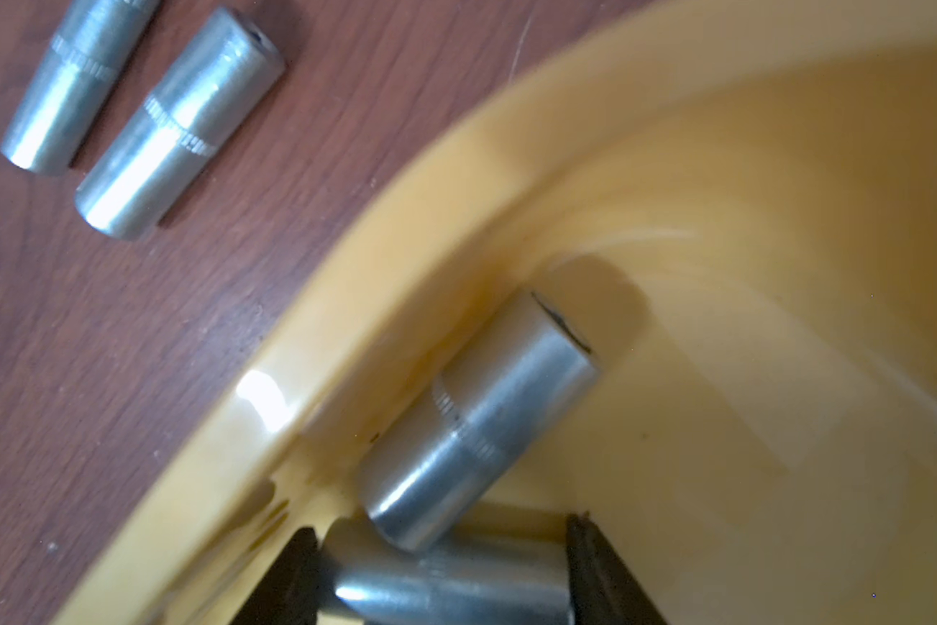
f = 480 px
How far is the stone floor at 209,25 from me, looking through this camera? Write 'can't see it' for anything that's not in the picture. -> can't see it
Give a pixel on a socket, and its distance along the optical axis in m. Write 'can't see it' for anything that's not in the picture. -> 456,590, 0.088 m
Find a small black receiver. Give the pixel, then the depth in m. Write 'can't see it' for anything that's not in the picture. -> can't see it
